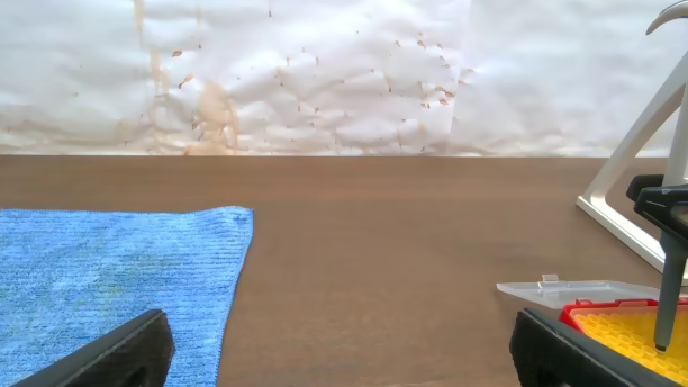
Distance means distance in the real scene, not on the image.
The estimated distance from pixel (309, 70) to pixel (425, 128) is 0.220 meters.
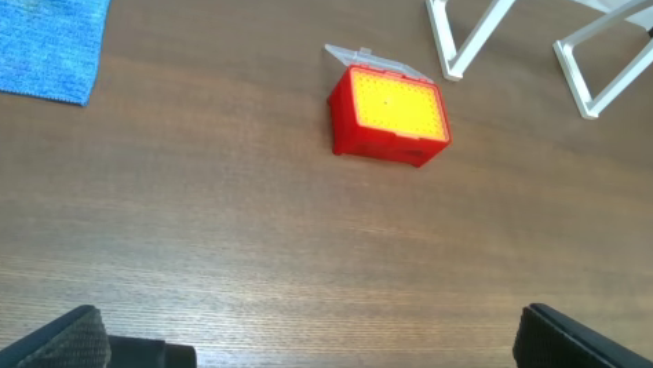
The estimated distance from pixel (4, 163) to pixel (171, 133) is 0.143 meters.
